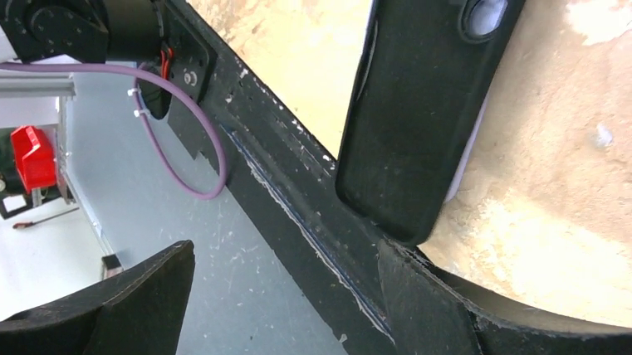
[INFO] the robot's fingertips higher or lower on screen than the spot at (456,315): higher
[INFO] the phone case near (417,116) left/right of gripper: right
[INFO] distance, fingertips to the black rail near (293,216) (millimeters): 153
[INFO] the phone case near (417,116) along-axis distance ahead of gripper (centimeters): 9.1
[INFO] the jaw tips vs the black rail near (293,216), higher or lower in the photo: lower
